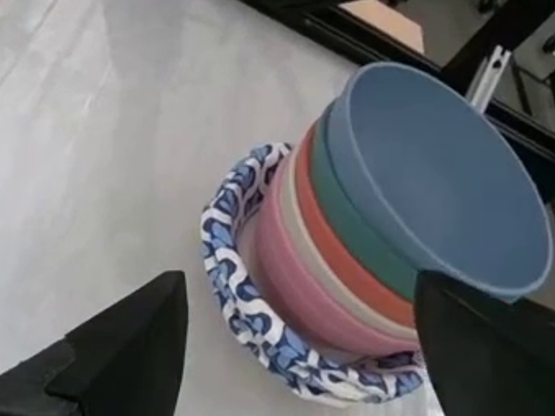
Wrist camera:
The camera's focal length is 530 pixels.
Q1. What's the depth of the blue bowl located at column 442, row 174 in this frame?
A: 18.8 centimetres B: 37.4 centimetres
A1. B

Q2. What's the depth of pixel column 115, row 149 in this frame?
A: 24.7 centimetres B: 42.3 centimetres
A2. B

Q3. What's the depth of pixel column 117, row 138 in this frame?
A: 19.7 centimetres B: 206.1 centimetres C: 94.2 centimetres D: 43.1 centimetres
A3. D

Q4. What's the depth of pixel column 51, row 63 in this frame?
A: 102.3 centimetres B: 66.9 centimetres C: 43.7 centimetres D: 156.6 centimetres
A4. C

Q5. What's the depth of pixel column 423, row 316 in this frame?
A: 10.5 centimetres B: 3.5 centimetres C: 18.0 centimetres D: 6.1 centimetres
A5. A

Q6. What's the depth of pixel column 269, row 74 in this frame?
A: 97.8 centimetres B: 59.4 centimetres C: 265.0 centimetres D: 161.0 centimetres
A6. B

Q7. Which object lies further away from the lens, pixel column 234, row 18 or pixel column 338, row 387?
A: pixel column 338, row 387 B: pixel column 234, row 18
A7. B

